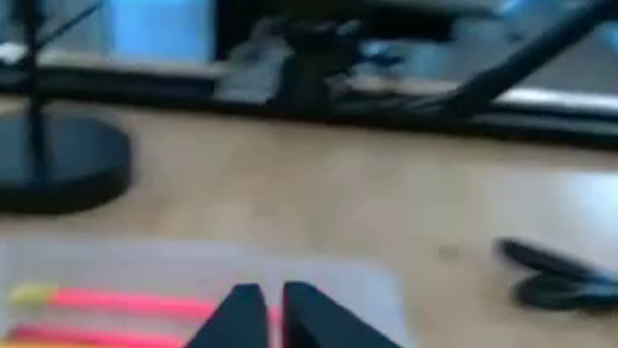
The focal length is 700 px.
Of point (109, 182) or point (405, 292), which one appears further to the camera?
point (109, 182)

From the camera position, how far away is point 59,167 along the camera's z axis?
0.492 metres

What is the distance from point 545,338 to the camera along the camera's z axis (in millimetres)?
412

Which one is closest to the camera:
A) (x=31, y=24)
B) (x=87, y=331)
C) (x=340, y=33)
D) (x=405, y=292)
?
(x=87, y=331)

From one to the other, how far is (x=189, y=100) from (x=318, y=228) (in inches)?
9.70

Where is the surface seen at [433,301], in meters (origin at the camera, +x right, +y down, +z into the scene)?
(0.072, 0.076, 0.433)

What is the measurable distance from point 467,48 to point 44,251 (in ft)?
2.445

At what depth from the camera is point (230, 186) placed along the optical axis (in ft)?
1.799

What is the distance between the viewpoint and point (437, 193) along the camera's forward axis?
57.5cm

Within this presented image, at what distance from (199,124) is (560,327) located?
37.3cm

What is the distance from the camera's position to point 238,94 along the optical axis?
0.701m

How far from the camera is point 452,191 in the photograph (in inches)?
22.92

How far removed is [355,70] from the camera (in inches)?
28.38

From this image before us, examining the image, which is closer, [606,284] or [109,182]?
[606,284]

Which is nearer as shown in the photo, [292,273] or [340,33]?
[292,273]

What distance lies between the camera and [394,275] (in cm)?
45.6

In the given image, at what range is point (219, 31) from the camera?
113.0cm

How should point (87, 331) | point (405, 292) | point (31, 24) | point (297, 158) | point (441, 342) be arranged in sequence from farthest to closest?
point (297, 158), point (31, 24), point (405, 292), point (441, 342), point (87, 331)

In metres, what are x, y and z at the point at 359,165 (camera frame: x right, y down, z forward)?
(0.040, -0.007, 0.611)

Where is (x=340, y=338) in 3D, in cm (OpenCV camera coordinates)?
(0.3, 2.0, 8.6)

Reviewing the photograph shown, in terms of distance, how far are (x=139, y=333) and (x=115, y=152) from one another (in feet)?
0.676

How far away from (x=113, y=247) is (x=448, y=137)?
39.8 centimetres

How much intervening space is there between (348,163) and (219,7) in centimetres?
59.6
